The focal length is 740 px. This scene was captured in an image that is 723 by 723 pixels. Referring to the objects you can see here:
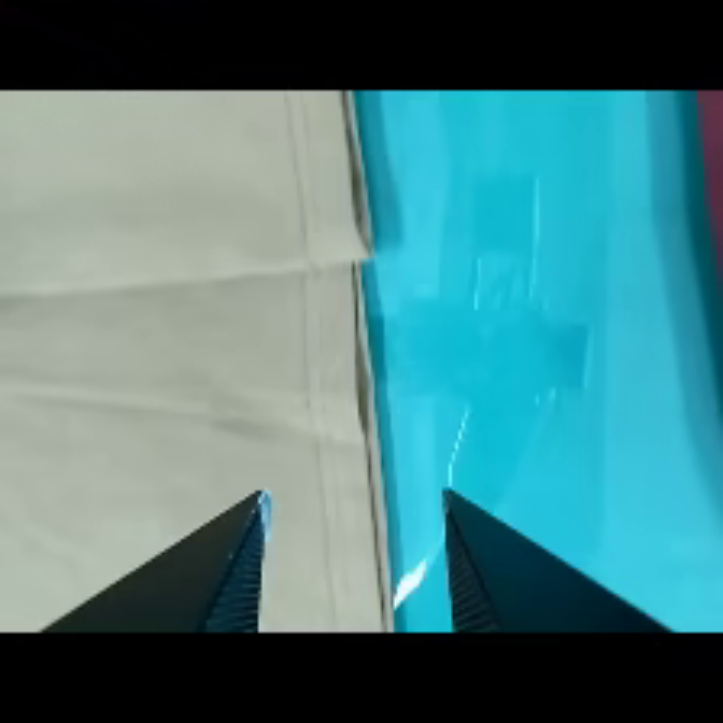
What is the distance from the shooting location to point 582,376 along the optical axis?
0.895ft

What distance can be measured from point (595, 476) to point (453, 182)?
122 mm

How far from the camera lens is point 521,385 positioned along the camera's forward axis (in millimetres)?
278

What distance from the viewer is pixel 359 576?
1.008ft

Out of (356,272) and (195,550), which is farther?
(356,272)

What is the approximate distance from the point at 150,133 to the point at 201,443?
4.77 inches

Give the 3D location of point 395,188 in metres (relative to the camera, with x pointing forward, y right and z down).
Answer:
(0.267, 0.029, -0.077)

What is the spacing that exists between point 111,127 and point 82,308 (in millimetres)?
70

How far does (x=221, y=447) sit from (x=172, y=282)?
69mm

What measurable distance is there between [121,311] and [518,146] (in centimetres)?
16.1

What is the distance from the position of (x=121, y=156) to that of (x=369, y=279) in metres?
0.10

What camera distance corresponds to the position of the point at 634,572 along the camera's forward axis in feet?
0.95

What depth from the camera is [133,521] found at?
0.32 metres

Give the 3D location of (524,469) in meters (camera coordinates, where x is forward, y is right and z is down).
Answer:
(0.285, 0.081, 0.026)

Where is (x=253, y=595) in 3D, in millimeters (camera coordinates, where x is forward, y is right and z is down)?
(156, -13, 41)

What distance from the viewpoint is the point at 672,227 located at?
25.5cm

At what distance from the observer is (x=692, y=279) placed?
10.16 inches

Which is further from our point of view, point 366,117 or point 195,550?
point 366,117

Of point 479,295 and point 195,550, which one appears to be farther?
point 479,295

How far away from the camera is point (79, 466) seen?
31.6cm

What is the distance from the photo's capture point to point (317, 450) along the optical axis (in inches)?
11.66
